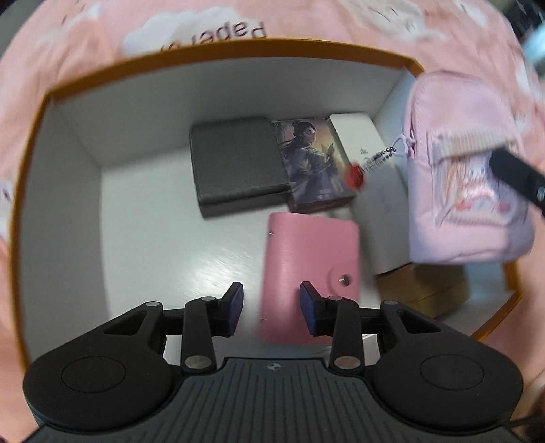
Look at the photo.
viewer distance to the point at x=137, y=153	21.0 cm
the point at x=263, y=216 z distance from camera	22.1 cm
depth reading for the point at x=249, y=267	20.7 cm
the point at x=297, y=66 depth from viewpoint	16.6 cm
distance the point at x=261, y=9 to the point at x=263, y=216	23.1 cm
the point at x=261, y=9 depth from viewpoint	20.3 cm
point-to-point distance the point at x=297, y=66–the point at x=249, y=267	16.6 cm
range delta the point at x=300, y=144 minus the point at x=180, y=392	17.5 cm
